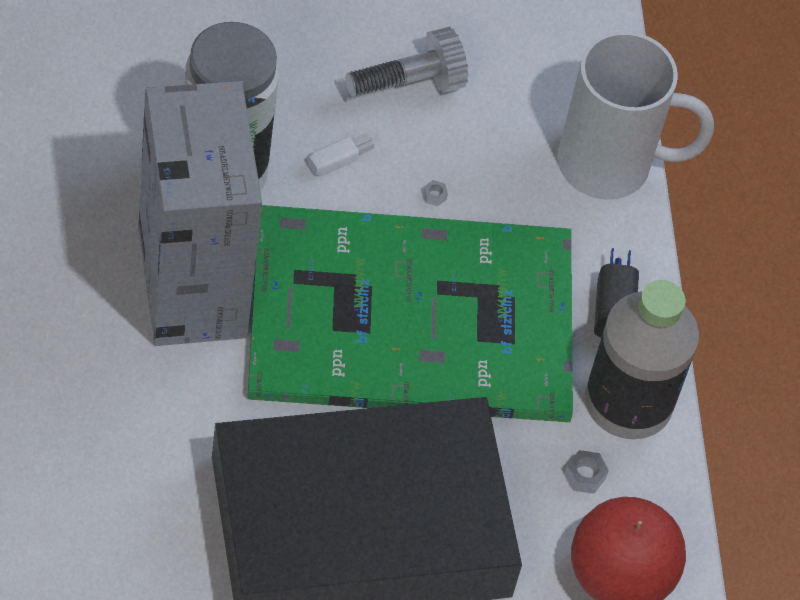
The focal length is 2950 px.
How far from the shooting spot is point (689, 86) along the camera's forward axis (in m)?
3.200

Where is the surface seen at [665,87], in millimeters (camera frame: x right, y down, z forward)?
(194, -156, 2160)

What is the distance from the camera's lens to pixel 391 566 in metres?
1.973

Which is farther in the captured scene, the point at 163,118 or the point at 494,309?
the point at 494,309

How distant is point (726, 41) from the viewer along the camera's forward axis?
3237mm

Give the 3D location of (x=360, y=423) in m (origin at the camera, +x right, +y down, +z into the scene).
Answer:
(-0.027, 0.085, 2.028)

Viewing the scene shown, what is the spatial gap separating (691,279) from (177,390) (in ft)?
3.569

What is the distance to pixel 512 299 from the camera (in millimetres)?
2140

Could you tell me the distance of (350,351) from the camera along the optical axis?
2103 millimetres

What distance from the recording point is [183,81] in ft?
7.308

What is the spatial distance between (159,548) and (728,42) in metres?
1.401

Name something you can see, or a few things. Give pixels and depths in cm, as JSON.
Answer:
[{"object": "book", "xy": [411, 312], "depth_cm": 212.6}, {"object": "box", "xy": [367, 505], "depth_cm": 199.5}]

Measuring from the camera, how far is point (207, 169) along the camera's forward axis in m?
1.974

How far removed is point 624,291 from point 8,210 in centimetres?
45.2

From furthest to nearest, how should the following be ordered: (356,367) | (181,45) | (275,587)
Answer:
(181,45)
(356,367)
(275,587)

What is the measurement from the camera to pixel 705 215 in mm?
3112

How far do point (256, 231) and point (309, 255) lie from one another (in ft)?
0.499

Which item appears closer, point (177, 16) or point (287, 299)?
point (287, 299)
